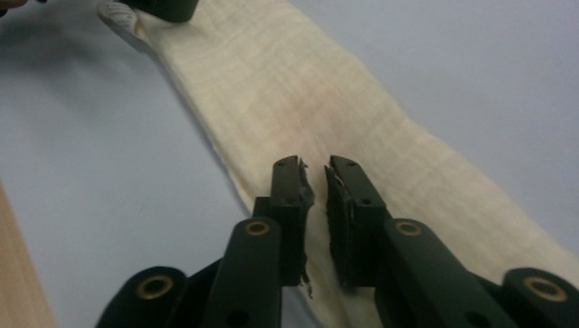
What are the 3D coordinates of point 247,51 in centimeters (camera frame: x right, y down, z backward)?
(-2.3, -6.2, -16.3)

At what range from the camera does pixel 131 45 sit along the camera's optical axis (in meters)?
0.18

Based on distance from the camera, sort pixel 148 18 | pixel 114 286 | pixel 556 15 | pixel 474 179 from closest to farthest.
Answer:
pixel 474 179 → pixel 114 286 → pixel 556 15 → pixel 148 18

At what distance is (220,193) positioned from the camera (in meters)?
0.12

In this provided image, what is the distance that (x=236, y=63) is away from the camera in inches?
6.31

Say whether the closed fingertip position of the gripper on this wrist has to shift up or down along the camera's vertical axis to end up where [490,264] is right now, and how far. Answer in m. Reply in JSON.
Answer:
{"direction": "down", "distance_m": 0.022}

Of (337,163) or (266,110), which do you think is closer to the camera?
(337,163)

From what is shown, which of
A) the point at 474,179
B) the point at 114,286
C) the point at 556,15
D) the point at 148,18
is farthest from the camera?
the point at 148,18

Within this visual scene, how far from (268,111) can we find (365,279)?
84 mm

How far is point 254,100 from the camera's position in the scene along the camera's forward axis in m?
0.14

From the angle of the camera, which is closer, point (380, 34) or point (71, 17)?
point (380, 34)

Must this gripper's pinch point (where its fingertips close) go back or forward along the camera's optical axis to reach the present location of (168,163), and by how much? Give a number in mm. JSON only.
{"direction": "forward", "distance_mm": 29}

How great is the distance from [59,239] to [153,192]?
4.5 centimetres

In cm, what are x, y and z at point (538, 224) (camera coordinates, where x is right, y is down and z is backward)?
(8.3, 2.0, -9.8)

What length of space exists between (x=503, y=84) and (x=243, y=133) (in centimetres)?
11.8

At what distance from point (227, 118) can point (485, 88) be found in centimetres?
11.7

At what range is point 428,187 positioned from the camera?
0.10 metres

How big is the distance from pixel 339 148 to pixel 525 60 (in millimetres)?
104

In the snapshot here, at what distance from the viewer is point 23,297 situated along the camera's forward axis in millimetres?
121

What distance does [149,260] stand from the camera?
0.12 m

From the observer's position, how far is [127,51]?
18.1 cm

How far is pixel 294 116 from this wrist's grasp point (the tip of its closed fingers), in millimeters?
31

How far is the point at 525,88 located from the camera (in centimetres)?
13.1

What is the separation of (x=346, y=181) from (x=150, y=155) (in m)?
0.10

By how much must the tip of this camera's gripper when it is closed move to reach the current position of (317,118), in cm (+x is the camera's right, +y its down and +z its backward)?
(0.3, -2.5, -1.0)

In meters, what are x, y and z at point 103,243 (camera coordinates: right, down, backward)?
(-0.080, 0.034, -0.126)
